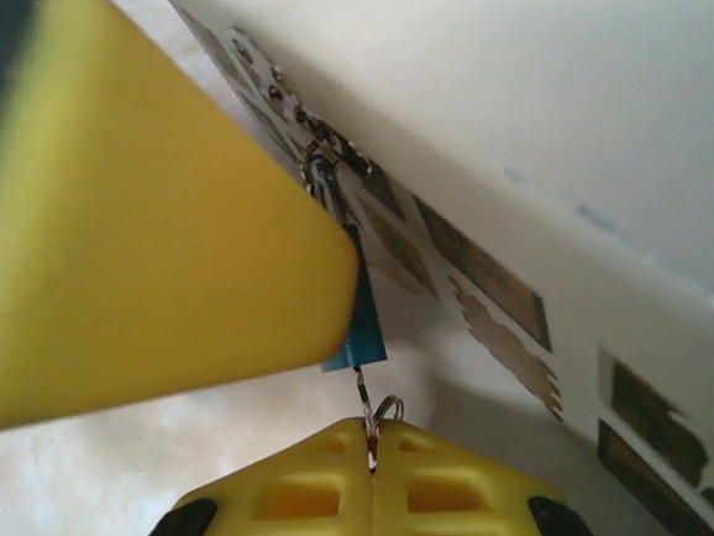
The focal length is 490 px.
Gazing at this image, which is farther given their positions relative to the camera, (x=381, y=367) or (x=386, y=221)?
(x=381, y=367)

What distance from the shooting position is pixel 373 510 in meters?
0.062

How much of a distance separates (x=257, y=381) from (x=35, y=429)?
3.29 inches

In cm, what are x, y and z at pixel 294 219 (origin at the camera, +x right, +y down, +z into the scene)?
(-0.7, -0.6, 5.8)

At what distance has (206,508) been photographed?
0.062 m

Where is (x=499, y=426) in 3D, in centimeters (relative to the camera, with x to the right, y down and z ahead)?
(3.1, 3.5, 10.6)

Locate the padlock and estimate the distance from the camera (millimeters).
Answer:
(367, 321), 86 millimeters

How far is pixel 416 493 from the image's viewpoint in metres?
0.071

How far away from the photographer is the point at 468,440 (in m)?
0.107

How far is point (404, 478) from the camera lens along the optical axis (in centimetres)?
7.0

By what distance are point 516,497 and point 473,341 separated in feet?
0.186

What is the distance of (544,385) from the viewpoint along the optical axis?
9.0 cm

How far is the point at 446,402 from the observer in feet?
0.371

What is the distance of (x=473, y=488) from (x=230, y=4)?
0.079 meters

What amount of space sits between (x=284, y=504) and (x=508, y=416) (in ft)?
0.182

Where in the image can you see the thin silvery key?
(362, 394)

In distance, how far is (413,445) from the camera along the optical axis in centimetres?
8.1

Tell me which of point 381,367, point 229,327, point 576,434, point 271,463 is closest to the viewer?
point 229,327

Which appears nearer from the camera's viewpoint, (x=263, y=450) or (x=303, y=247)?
(x=303, y=247)
